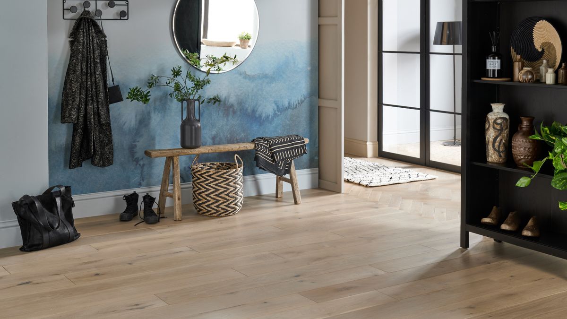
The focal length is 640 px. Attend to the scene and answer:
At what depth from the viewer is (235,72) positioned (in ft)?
17.2

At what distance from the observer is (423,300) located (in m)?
3.08

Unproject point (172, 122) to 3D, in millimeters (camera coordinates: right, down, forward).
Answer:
(-873, -291, 5047)

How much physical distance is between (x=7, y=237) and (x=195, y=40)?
79.8 inches

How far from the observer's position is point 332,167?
5.65 meters

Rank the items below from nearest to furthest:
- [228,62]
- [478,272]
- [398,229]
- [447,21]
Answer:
[478,272]
[398,229]
[228,62]
[447,21]

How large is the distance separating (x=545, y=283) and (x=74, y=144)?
3.24m

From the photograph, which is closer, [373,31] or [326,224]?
[326,224]

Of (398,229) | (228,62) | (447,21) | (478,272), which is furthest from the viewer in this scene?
(447,21)

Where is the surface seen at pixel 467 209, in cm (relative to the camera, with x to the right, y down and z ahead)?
(112, 31, 390)

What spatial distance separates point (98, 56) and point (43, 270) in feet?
5.56

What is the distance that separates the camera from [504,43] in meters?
3.84

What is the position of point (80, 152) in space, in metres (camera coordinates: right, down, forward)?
(-1.49, -0.05, 4.69)

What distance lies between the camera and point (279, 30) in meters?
5.41

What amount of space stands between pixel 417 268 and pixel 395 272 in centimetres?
15

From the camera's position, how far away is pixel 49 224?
3.92m

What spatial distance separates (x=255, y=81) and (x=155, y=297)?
2588 millimetres

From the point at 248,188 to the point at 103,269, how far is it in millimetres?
2047

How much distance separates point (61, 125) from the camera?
15.2ft

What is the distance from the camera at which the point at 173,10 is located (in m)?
4.92

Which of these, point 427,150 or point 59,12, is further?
point 427,150

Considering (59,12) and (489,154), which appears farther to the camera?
(59,12)

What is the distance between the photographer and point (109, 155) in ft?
15.6
